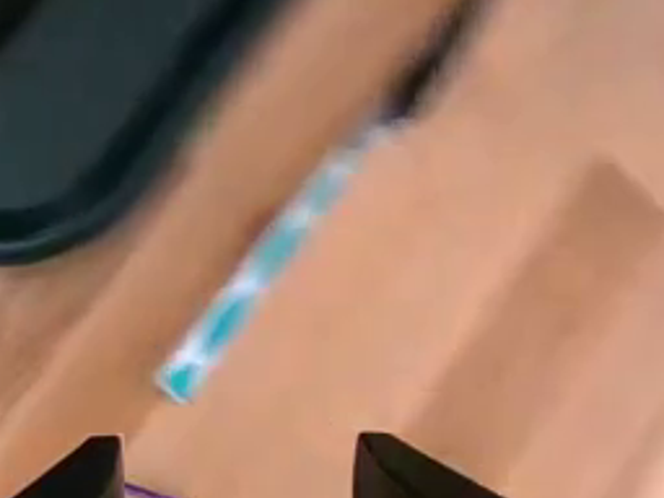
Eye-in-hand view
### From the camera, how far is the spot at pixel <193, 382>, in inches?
Roughly 12.4 in.

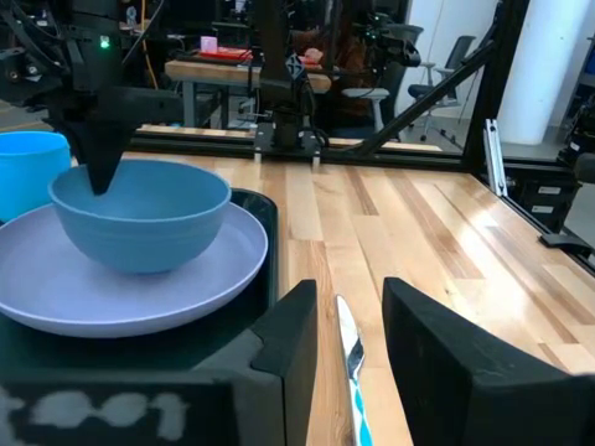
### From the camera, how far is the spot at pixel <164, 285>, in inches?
Roughly 14.9 in.

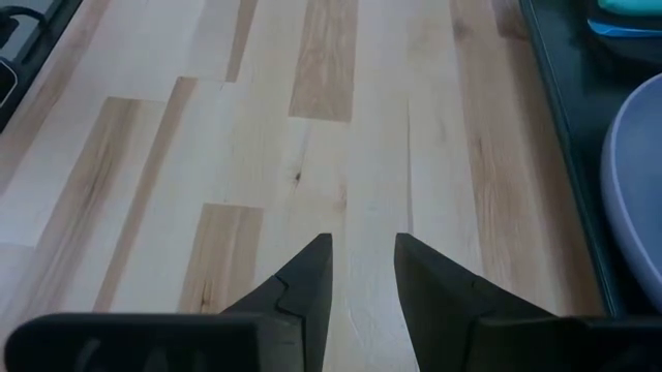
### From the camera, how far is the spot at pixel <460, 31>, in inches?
Roughly 11.8 in.

